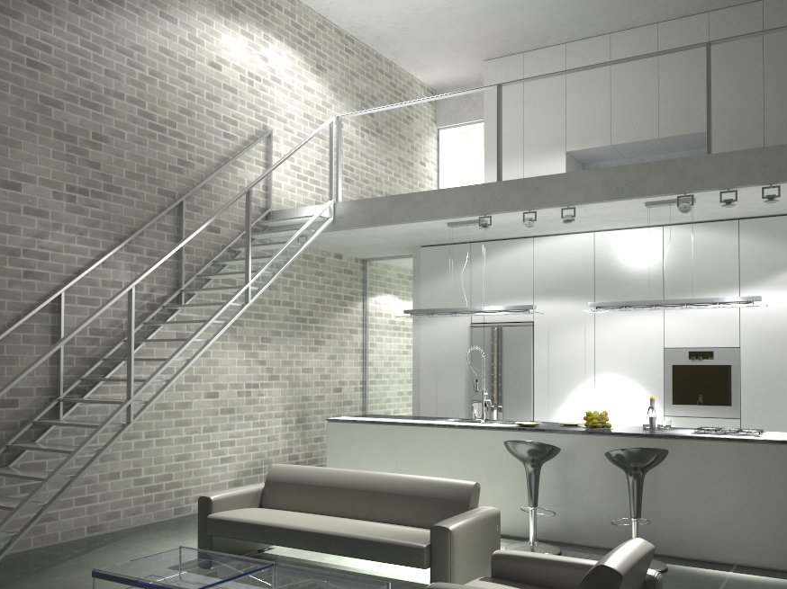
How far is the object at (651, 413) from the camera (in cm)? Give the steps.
Endpoints: (650, 396), (653, 431)
Physical size ≈ 31.2 cm
Apparent size = √((653 − 650)² + (431 − 396)²) = 35 px
Focal length ≈ 800 px
Depth = focal length × physical size ÷ apparent size = 800 × 31.2 ÷ 35 = 713.1 cm
